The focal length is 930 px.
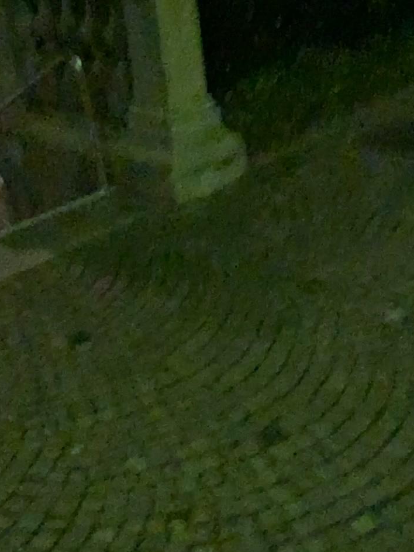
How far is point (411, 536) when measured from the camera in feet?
9.49

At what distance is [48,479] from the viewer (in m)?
3.48

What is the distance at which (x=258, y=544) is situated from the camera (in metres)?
2.96

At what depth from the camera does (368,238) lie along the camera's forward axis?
4.77 m

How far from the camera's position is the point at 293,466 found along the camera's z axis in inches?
130

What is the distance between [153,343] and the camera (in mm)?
4364

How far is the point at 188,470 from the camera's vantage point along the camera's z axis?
134 inches

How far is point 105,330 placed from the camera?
458 cm

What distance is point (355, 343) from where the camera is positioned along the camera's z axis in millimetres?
4078
